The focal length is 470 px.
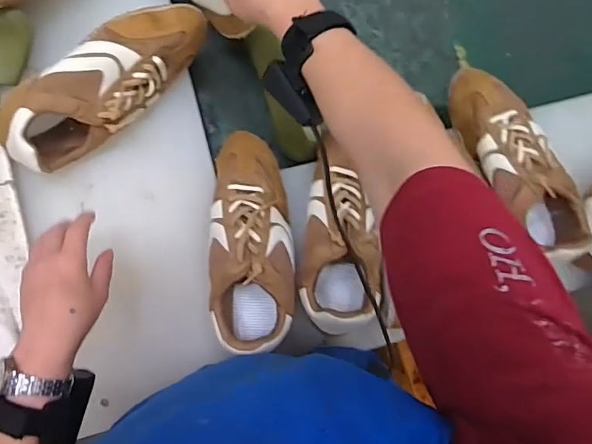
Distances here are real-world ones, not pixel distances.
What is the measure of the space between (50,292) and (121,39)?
277 mm

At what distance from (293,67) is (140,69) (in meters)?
0.191

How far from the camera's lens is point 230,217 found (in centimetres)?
51.9

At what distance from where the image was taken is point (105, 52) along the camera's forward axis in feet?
1.550

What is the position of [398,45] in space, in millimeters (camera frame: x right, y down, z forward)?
(139, -247, 685)

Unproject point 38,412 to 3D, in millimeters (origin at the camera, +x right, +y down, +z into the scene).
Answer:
(-201, 149, 349)

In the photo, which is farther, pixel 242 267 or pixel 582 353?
pixel 242 267

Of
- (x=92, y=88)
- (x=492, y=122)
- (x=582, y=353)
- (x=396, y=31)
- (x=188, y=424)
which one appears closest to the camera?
(x=582, y=353)

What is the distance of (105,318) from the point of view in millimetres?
543

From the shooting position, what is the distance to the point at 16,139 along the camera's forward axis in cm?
45.7

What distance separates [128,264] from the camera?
553mm

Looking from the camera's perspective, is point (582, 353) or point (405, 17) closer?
point (582, 353)

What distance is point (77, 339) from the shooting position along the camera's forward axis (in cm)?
38.5

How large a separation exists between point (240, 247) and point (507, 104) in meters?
0.380

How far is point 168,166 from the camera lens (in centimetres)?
55.0

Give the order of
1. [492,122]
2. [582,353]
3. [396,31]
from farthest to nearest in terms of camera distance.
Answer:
[396,31]
[492,122]
[582,353]

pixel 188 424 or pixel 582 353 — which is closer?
pixel 582 353

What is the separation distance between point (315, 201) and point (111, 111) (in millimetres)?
245

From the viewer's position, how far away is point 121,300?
21.65 inches

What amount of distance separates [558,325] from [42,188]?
512mm

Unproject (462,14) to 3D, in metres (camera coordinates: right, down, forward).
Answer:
(0.234, -0.297, 0.714)

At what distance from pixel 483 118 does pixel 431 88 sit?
4.54 inches

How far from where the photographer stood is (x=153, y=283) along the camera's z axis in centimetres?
55.7
